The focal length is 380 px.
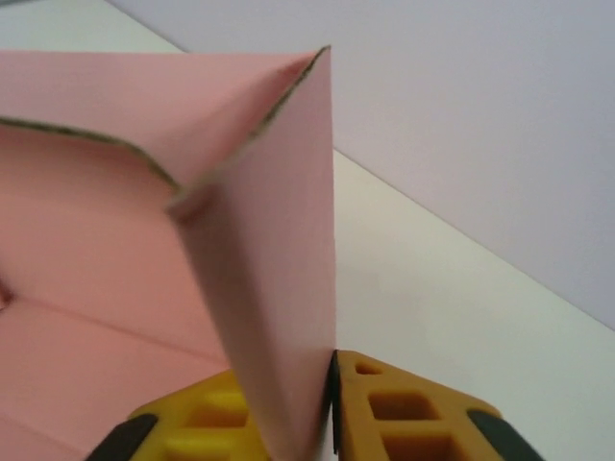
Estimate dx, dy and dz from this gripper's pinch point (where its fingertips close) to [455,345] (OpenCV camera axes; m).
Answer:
(0.159, 0.091, 0.317)

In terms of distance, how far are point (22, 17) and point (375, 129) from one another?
47.2cm

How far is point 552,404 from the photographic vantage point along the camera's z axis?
0.410 m

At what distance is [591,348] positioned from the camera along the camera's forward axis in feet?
1.583

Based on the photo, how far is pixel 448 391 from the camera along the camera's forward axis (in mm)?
71

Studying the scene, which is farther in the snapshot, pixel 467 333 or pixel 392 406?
pixel 467 333

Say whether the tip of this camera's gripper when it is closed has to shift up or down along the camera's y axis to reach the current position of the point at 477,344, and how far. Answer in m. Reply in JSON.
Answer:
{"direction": "down", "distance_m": 0.094}

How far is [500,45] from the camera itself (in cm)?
35.9

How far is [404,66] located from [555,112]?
6.36 inches

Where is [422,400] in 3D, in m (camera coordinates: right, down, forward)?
(0.021, 0.032, 0.070)

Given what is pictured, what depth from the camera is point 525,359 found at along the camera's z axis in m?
0.433

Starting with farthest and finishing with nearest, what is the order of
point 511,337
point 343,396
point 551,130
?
1. point 511,337
2. point 551,130
3. point 343,396

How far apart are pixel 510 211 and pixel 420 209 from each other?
0.114 meters

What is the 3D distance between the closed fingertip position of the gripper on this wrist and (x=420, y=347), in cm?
33.3

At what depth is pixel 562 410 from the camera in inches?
16.16

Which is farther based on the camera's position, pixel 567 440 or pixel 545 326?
pixel 545 326

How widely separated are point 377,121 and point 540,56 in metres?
0.186

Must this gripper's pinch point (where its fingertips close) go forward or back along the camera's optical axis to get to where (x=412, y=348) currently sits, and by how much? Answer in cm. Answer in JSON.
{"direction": "forward", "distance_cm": 29.5}

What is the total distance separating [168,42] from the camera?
55.2 centimetres

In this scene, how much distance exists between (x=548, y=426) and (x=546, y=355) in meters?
0.086

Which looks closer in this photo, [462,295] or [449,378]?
[449,378]

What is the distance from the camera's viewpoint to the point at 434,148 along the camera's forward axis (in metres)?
0.461

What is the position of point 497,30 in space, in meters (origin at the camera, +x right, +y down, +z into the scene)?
(0.178, -0.190, 0.353)

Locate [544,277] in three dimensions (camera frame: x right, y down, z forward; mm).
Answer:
(312, 63, 494)

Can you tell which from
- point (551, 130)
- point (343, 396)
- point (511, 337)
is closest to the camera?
point (343, 396)

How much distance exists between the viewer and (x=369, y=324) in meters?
0.388

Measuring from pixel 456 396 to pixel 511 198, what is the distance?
44.2cm
